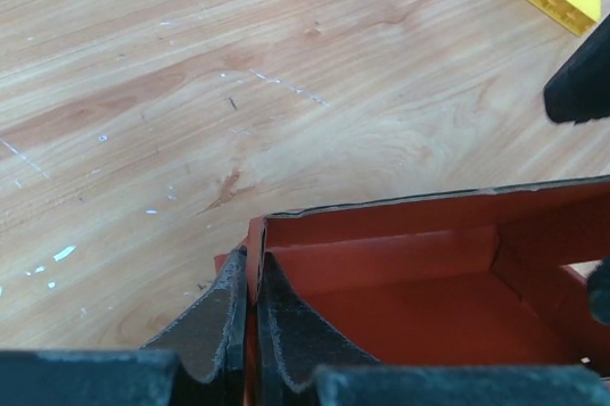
The box at pixel (435, 273) sits 93 mm from the gripper's fingertips.
